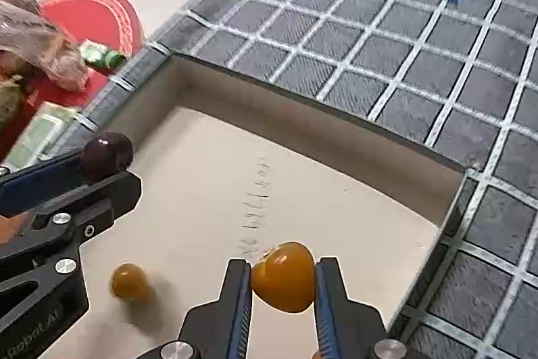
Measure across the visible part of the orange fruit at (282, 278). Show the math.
True size: about 1.9 cm
Opposite edges: (282, 243), (282, 310)
Apparent size = 310 - 243 = 67 px
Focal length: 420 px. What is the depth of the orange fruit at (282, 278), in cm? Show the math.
Distance = focal length * true size / apparent size = 420 * 1.9 / 67 = 11.9 cm
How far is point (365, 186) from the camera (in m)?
0.225
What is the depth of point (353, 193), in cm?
22.5
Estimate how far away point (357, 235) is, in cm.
21.2
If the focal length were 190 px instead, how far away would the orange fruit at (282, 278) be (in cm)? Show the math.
Distance = focal length * true size / apparent size = 190 * 1.9 / 67 = 5.4 cm
